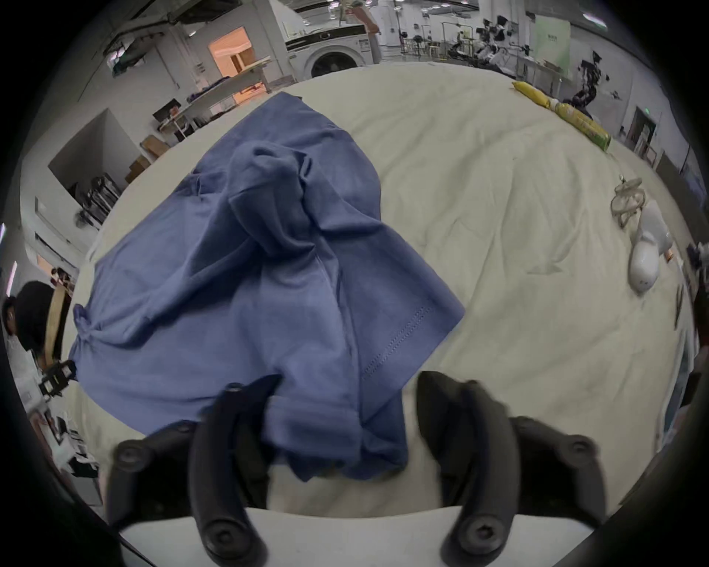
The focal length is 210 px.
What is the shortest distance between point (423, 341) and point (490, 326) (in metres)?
0.059

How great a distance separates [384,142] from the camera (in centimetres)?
18.0

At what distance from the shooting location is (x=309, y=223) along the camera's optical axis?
0.619 ft

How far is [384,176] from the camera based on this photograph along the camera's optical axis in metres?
0.157

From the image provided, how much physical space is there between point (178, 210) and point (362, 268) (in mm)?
255

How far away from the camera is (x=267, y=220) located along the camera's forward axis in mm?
167

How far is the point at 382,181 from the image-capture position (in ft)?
0.508

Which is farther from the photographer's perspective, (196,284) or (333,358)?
(196,284)

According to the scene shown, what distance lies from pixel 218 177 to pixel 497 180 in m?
0.292

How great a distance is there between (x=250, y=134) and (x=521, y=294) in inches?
12.56

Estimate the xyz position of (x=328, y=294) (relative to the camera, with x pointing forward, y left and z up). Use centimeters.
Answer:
(16.6, 2.1, -0.8)

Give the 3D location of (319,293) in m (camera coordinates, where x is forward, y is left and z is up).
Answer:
(0.167, 0.029, -0.008)

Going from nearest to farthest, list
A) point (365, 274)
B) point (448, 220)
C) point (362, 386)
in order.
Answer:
1. point (448, 220)
2. point (362, 386)
3. point (365, 274)

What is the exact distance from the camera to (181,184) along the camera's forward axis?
0.207 meters

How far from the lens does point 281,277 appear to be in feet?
0.589

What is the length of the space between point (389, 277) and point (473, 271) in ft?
0.234

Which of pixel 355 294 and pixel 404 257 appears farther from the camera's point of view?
pixel 355 294

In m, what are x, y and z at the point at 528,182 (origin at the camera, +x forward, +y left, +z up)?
(0.132, -0.157, 0.092)

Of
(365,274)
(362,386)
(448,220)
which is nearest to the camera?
(448,220)

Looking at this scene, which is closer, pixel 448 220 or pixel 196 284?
pixel 448 220

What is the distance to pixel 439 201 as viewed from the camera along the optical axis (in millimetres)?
137

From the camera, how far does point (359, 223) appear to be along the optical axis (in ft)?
0.582

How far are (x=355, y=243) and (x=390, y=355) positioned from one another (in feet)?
0.321
